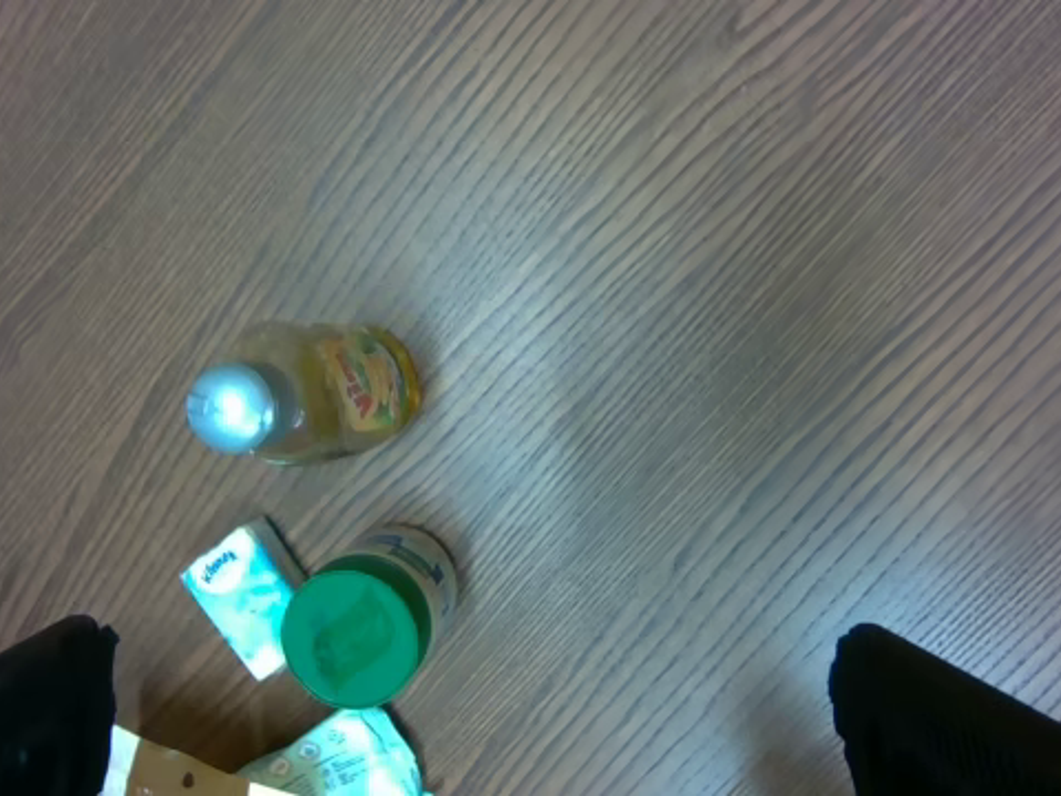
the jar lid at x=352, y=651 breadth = 2.5in
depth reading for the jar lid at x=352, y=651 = 12.8in
